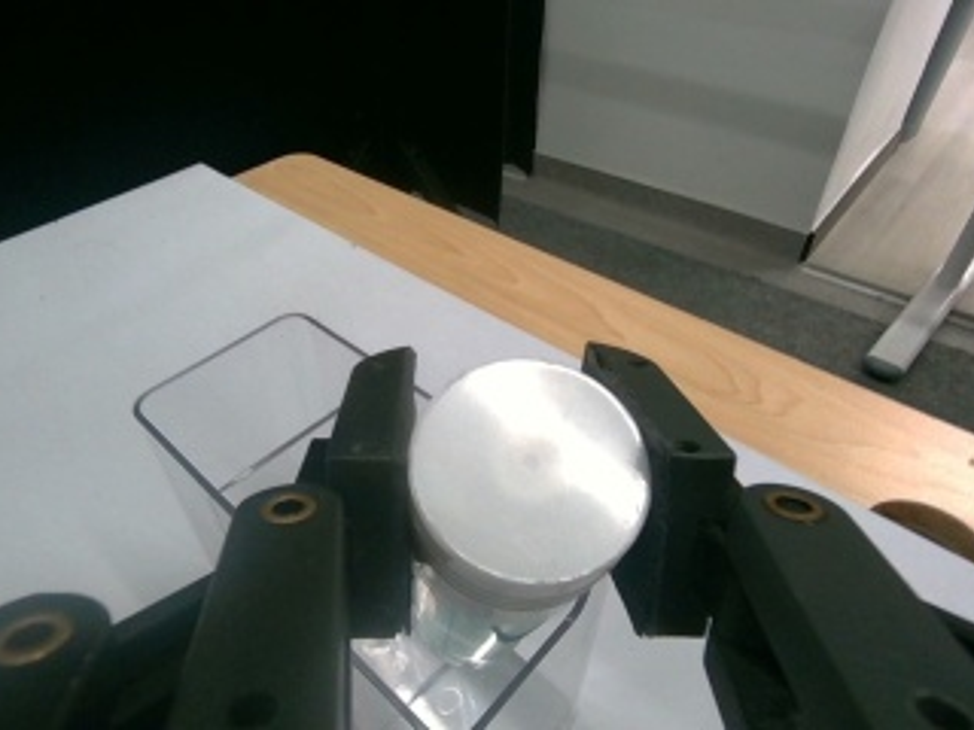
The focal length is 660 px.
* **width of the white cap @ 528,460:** 2.8 cm
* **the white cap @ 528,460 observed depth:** 8.1 cm
